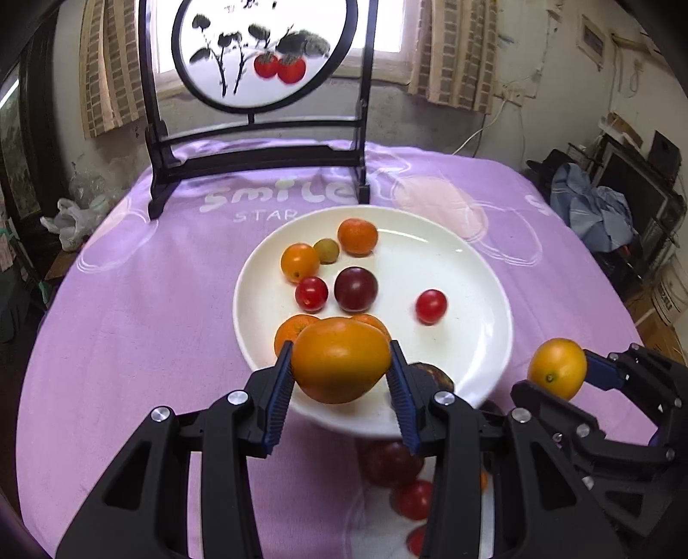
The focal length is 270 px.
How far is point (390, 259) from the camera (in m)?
0.290
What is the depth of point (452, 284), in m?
0.268
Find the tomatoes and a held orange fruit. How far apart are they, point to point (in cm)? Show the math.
Tomatoes: at (412, 499), depth ≈ 12.3 cm
Held orange fruit: at (341, 359), depth ≈ 9.6 cm
Difference in the image plane ≈ 11.9 cm
Depth difference = 12.3 − 9.6 = 2.7 cm
Distance = √(difference in the image plane² + depth difference²) = √(11.9² + 2.7²) = 12.2 cm
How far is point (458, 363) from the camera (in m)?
0.208
